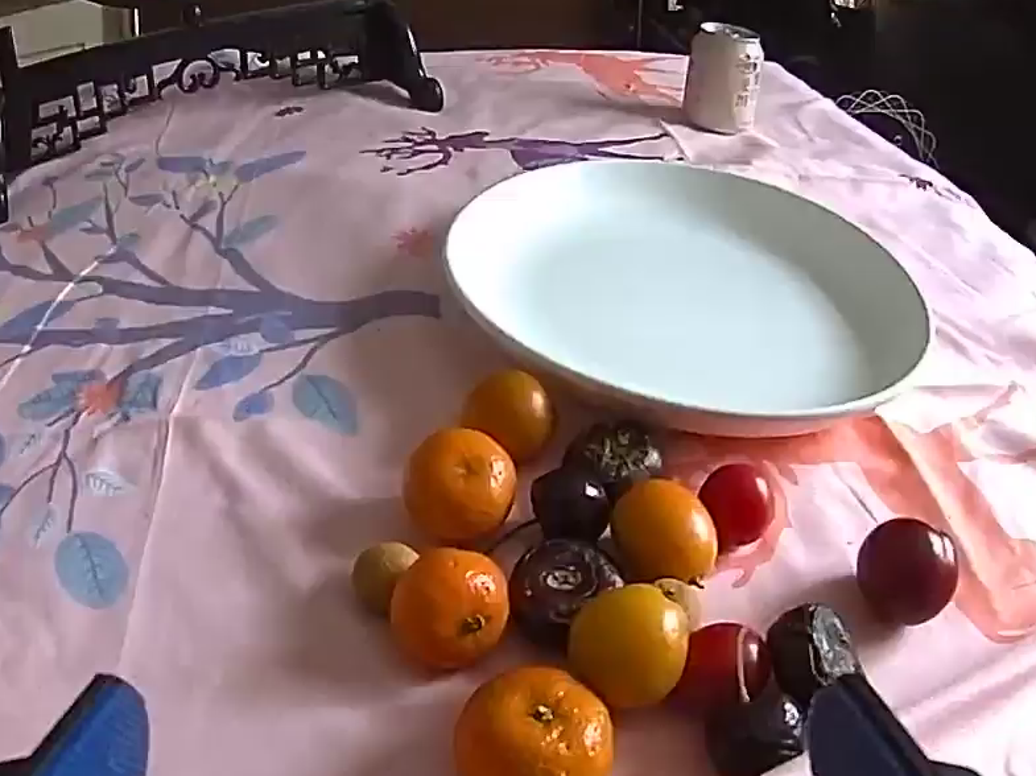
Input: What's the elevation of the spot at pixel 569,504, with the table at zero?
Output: 18mm.
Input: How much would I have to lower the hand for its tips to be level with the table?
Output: 111mm.
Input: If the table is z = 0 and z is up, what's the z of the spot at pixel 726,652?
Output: 22mm.
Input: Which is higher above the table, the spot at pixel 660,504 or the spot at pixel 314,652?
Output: The spot at pixel 660,504.
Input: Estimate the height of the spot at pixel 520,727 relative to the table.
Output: 31mm.
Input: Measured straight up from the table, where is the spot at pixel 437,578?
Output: 32mm.
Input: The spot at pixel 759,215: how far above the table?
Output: 18mm.
